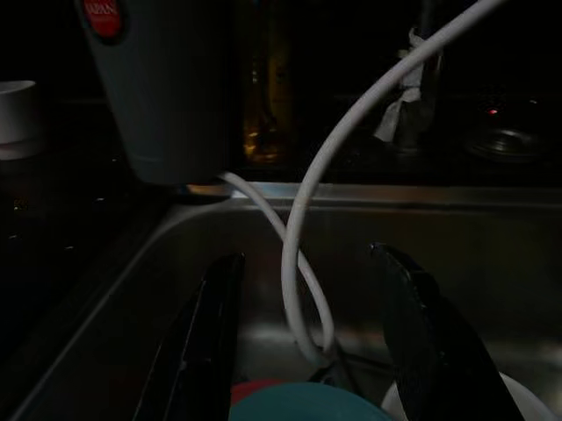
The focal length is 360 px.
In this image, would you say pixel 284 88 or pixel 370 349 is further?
pixel 370 349

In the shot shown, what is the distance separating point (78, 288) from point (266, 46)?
259 mm

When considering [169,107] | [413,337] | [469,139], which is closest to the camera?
[413,337]

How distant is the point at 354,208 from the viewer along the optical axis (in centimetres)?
35.4

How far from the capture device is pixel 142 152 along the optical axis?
34.0cm

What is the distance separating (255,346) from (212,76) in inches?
12.15

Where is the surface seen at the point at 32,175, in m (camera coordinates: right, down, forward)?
(-0.274, -0.026, 0.395)

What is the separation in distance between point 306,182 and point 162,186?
19.5 cm

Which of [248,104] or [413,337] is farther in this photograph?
[248,104]

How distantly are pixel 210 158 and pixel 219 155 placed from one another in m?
0.012

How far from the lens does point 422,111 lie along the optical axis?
0.325 metres

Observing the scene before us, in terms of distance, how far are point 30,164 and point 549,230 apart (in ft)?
1.880

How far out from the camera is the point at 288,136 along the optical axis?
39.0cm

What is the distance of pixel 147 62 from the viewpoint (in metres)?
0.290

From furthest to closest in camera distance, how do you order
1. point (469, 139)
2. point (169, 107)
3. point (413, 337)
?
point (469, 139) → point (169, 107) → point (413, 337)

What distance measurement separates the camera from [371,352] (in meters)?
0.425

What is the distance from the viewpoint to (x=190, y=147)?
340 mm

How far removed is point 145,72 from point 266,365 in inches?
13.17

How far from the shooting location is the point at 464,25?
230mm

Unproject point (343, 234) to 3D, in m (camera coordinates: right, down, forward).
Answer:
(0.069, 0.036, 0.367)

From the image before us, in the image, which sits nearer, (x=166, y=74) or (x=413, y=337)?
(x=413, y=337)

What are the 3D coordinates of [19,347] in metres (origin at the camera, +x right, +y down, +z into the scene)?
(-0.154, 0.090, 0.210)

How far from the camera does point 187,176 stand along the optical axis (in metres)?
0.353
